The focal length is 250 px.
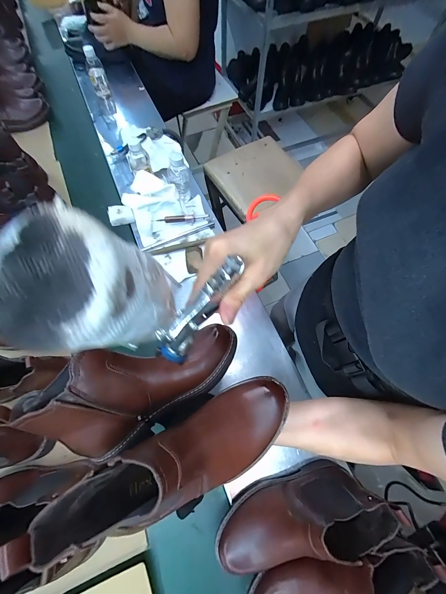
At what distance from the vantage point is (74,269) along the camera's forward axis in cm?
12.7

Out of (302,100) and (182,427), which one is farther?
(302,100)

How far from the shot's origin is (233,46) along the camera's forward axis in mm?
1513

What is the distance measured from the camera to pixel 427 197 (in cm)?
19.4

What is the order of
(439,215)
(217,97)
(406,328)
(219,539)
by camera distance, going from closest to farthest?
1. (439,215)
2. (406,328)
3. (219,539)
4. (217,97)

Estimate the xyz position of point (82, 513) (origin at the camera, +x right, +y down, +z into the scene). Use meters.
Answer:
(-0.127, 0.196, 0.224)

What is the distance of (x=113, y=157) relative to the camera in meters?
0.803

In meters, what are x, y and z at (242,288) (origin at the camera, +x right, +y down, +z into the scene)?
(0.018, -0.008, 0.228)

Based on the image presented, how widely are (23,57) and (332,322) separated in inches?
60.04

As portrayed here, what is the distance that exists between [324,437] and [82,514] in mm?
277

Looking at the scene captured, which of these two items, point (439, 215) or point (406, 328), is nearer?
point (439, 215)

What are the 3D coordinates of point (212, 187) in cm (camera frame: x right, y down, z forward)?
(-4.0, -41.5, 93.7)

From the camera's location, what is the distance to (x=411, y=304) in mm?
206

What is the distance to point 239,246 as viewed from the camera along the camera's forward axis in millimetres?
219

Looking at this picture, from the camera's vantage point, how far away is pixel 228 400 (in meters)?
0.310

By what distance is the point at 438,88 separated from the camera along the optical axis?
191mm

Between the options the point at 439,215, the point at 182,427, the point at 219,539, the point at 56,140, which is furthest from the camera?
the point at 56,140

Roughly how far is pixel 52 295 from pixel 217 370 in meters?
0.259

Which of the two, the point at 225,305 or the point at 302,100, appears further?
the point at 302,100

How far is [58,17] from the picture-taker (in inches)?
48.44

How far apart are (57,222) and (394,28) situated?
2891 millimetres

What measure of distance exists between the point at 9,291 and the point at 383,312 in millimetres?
281

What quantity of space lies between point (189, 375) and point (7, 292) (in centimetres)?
24.8
